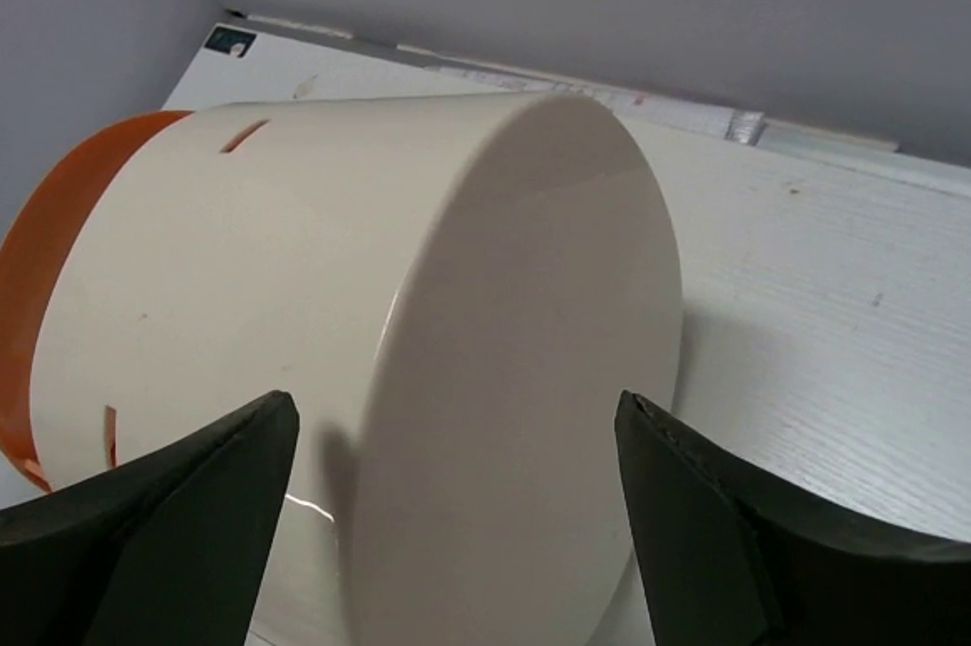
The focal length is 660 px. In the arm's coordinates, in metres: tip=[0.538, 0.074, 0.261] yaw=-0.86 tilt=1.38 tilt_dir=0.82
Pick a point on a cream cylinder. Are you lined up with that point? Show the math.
Cream cylinder: pixel (447, 270)
Spot straight below the gripper: (695, 549)
Gap right in the image ≈ -0.004 m
Gap up in the image ≈ 0.039 m
Image right, in the arm's axes = (cos(yaw), sin(yaw)) = (cos(-0.86), sin(-0.86)) = (0.652, -0.758)
Image up, in the arm's axes = (-sin(yaw), cos(yaw)) = (0.758, 0.652)
Move = gap right × image right + gap up × image up = -0.004 × (0.652, -0.758) + 0.039 × (0.758, 0.652) = (0.027, 0.028) m
Goal = tip + move = (0.538, 0.074) + (0.027, 0.028) = (0.565, 0.102) m
Distance to move = √(0.027² + 0.028²) = 0.039 m
Lined up (within 0.02 m)? 0.039 ≥ 0.02, so no
